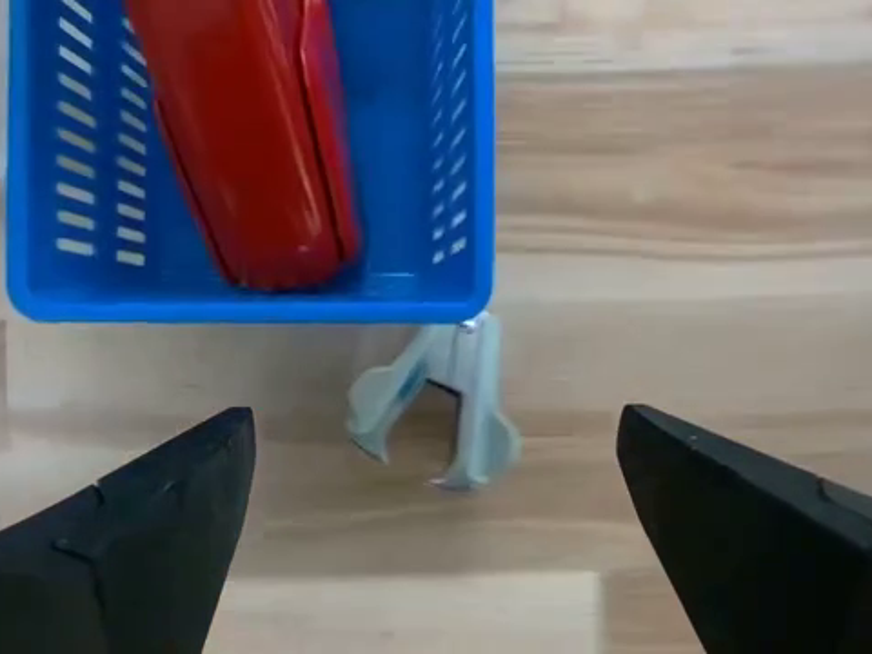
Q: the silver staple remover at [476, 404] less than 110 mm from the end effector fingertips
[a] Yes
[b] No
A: a
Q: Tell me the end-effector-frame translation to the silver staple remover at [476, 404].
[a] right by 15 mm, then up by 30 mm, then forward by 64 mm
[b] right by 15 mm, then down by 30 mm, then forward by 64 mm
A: b
